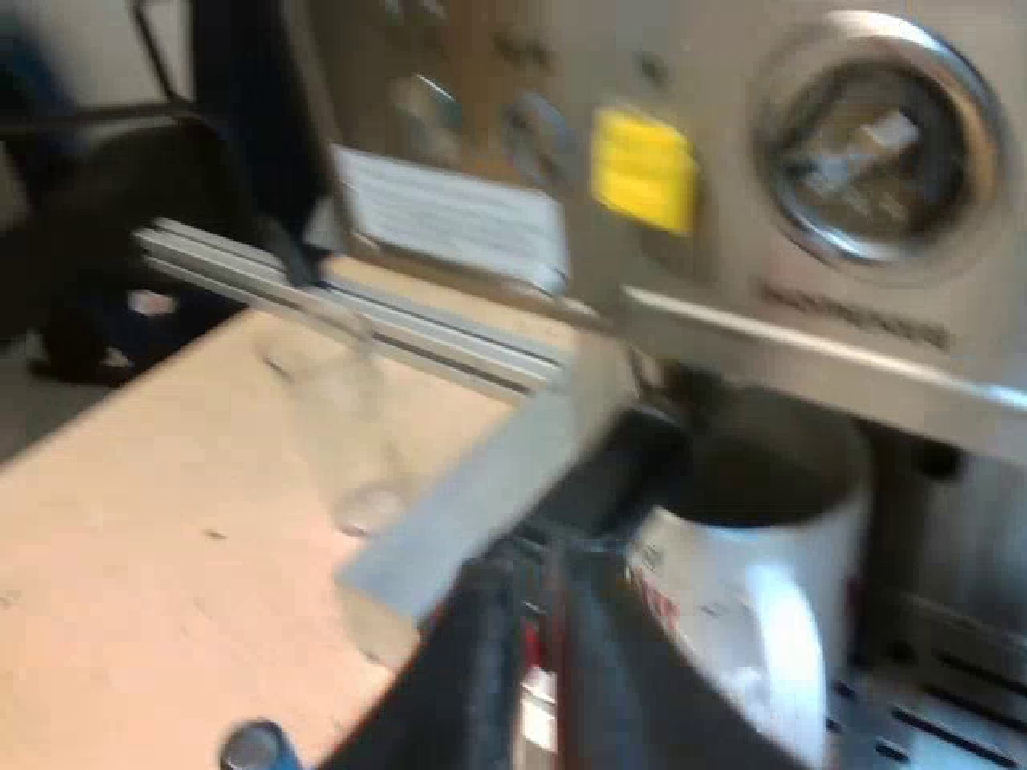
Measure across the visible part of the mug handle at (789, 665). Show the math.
Physical span ~ 1.6 cm
Edges: (765, 670), (822, 659)
Span in pixels = sqrt((822 - 765)**2 + (670 - 659)**2) = 58 px
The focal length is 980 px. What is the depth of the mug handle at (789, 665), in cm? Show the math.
Depth = focal length * physical span / span in pixels = 980 * 1.6 / 58 = 27.0 cm
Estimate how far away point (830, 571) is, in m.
0.303
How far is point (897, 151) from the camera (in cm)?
17.7
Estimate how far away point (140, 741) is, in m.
0.439
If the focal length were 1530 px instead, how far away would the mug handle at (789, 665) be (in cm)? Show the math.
Depth = focal length * physical span / span in pixels = 1530 * 1.6 / 58 = 42.2 cm
